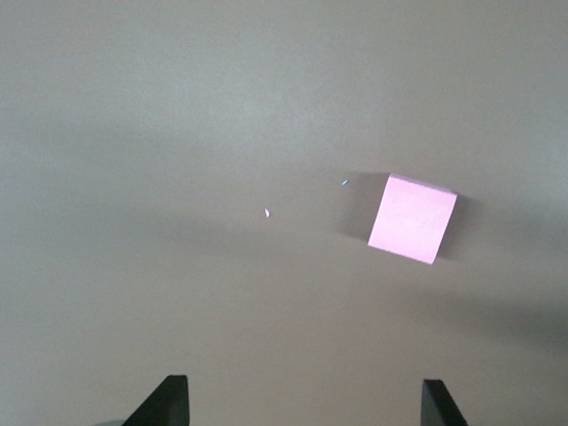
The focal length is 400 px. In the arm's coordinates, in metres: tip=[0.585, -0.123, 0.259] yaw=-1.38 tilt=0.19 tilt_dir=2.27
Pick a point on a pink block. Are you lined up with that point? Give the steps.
Pink block: at (414, 211)
Going straight down, the gripper lands at: (363, 262)
Error right in the image ≈ 0.051 m
Error up in the image ≈ 0.059 m
Image right, in the arm's axes = (cos(yaw), sin(yaw)) = (cos(-1.38), sin(-1.38)) = (0.190, -0.982)
Image up, in the arm's axes = (-sin(yaw), cos(yaw)) = (0.982, 0.190)
Move = error right × image right + error up × image up = 0.051 × (0.190, -0.982) + 0.059 × (0.982, 0.190) = (0.068, -0.039) m
Goal = tip + move = (0.585, -0.123) + (0.068, -0.039) = (0.653, -0.162) m
Distance to move = √(0.068² + (-0.039)²) = 0.078 m
Lined up (within 0.02 m)? 0.078 ≥ 0.02, so no
